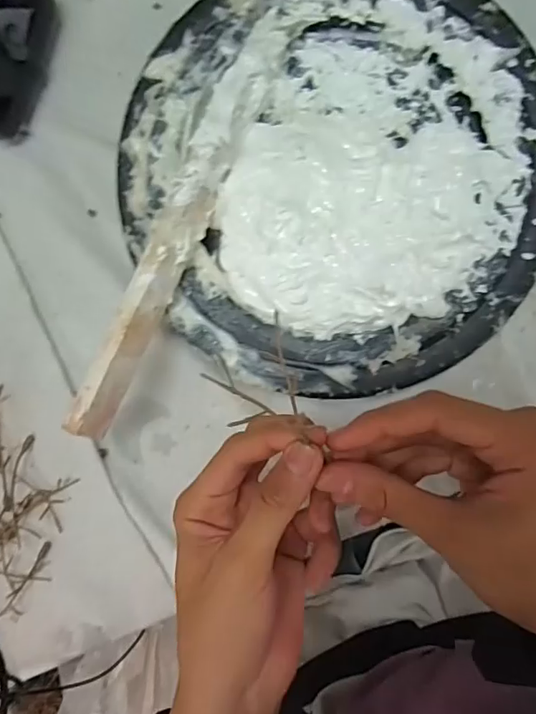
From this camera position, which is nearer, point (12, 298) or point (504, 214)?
point (504, 214)

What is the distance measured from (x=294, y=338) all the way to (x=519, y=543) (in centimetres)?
16.8

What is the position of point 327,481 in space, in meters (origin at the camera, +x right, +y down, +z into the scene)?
(0.027, 0.055, 0.220)

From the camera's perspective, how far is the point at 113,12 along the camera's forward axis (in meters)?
0.352

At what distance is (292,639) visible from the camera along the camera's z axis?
0.251 meters

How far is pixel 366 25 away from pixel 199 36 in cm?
10.5

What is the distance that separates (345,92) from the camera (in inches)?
12.31

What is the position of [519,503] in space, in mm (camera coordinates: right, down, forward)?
(105, 61, 202)

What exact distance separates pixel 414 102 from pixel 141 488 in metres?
0.329

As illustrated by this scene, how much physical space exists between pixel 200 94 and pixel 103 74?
98 mm

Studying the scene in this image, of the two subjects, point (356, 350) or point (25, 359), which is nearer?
point (356, 350)

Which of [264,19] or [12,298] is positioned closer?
[264,19]

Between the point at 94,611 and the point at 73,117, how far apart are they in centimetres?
37.4

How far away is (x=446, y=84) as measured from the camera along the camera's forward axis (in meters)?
0.303

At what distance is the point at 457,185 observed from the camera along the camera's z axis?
296mm

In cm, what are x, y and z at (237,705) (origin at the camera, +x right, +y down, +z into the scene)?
(-1.3, 15.9, 23.0)

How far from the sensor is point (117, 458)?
1.244 feet

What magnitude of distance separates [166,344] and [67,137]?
17.1 cm

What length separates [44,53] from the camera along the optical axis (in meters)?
0.355

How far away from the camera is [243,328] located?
12.53 inches

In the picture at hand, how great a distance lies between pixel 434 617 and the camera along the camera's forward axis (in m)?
0.389
